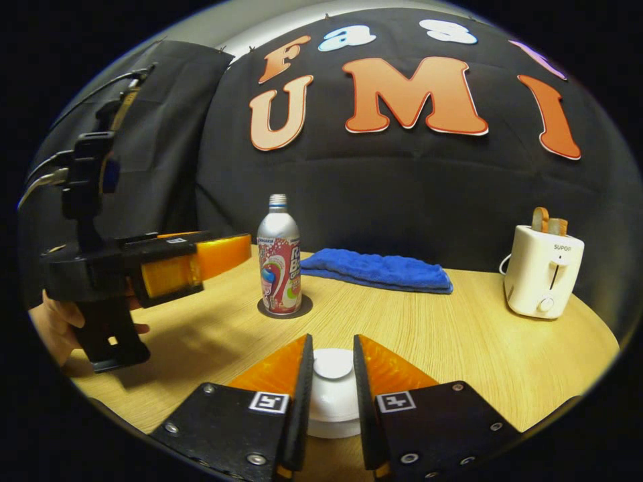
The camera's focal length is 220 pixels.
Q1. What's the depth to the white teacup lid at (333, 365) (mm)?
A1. The camera is 115 mm from the white teacup lid at (333, 365).

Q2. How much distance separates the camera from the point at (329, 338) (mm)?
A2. Maybe 248 mm.

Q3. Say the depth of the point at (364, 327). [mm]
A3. Depth: 270 mm.

